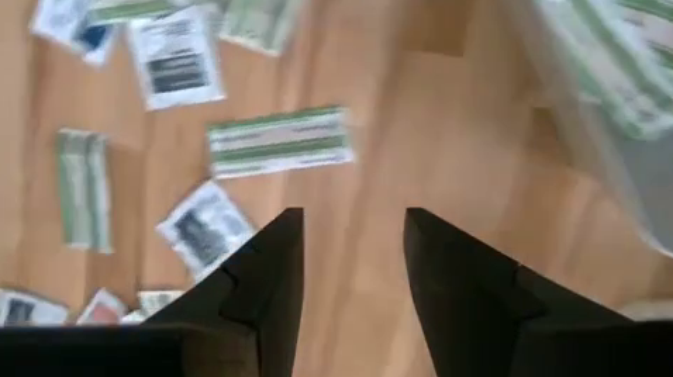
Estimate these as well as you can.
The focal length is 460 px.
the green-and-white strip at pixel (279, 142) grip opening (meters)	0.036
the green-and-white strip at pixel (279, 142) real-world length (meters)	0.088
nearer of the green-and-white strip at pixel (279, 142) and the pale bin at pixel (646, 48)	pale bin
